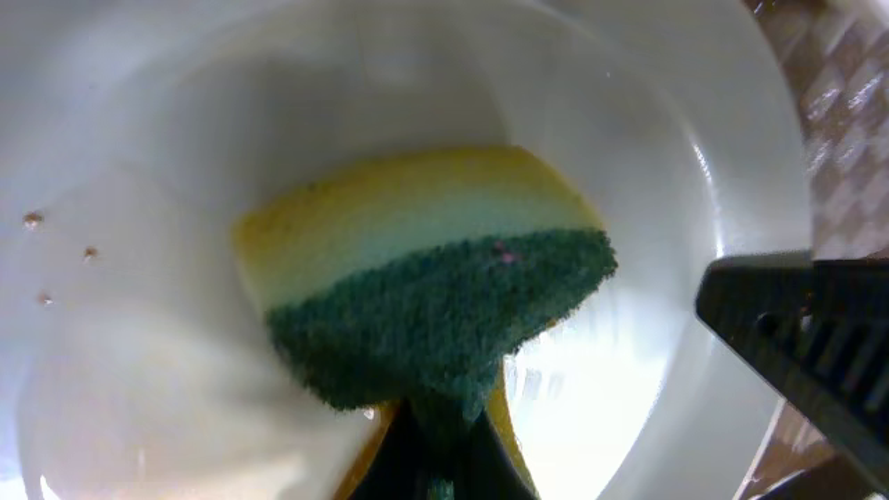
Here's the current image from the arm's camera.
Tell me how far into the scene the yellow-green scouring sponge sits, measured from the camera. I need it in inches. No need to be exact. Answer in a sentence. Answer: It's roughly 3in from the lens.
How far does the yellow-green scouring sponge extend at its longest (inches)? No need to be exact. Tell me briefly. Answer: Around 3in long.
Give me the width of the yellow-green scouring sponge, please. I need it in inches. No need to be exact. Tell me briefly. Answer: About 2in across.
